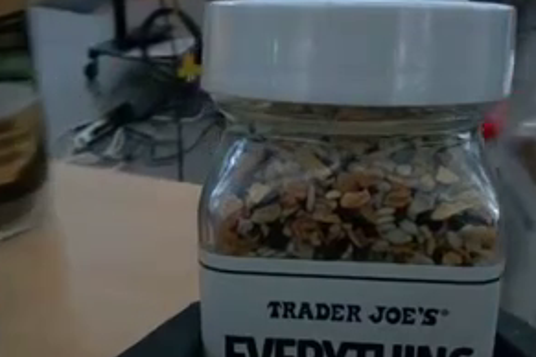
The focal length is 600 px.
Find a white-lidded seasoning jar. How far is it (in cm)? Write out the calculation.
Location: (352, 258)
Endpoints: (201, 265), (499, 278)
Size in the image = √((499 − 201)² + (278 − 265)²) = 298 px
True size ≈ 3.9 cm
Distance from the camera = focal length × true size ÷ size in the image = 600 × 3.9 ÷ 298 = 7.9 cm
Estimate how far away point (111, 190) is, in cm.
28.3
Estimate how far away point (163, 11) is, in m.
2.996
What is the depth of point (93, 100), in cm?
268.0
